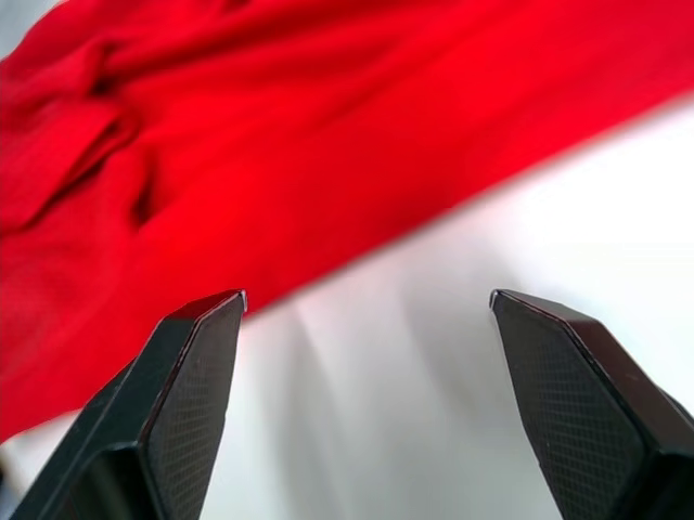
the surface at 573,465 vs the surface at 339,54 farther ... surface at 339,54
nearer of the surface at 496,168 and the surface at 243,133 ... surface at 496,168
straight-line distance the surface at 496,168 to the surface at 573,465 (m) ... 0.077
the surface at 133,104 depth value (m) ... 0.179
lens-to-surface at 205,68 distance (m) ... 0.173
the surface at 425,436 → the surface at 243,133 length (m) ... 0.125
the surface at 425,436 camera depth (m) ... 0.114
